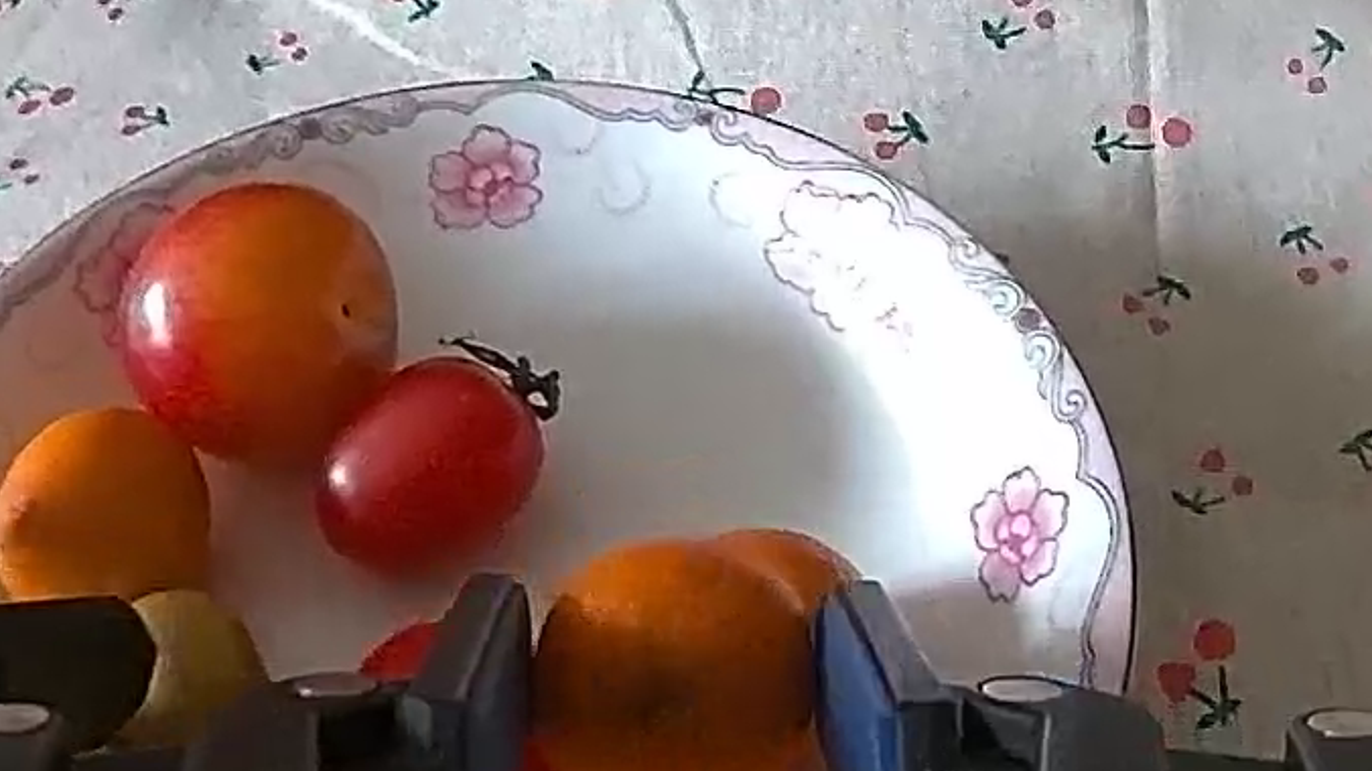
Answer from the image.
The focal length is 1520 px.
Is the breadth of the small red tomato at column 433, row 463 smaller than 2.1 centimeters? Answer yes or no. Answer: no
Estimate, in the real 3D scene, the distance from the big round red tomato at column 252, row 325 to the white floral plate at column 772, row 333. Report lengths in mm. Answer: 80 millimeters
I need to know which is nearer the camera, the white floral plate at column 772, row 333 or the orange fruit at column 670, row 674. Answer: the orange fruit
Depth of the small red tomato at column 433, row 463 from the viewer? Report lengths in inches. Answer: 8.2 inches
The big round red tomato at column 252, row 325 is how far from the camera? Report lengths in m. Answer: 0.213 meters
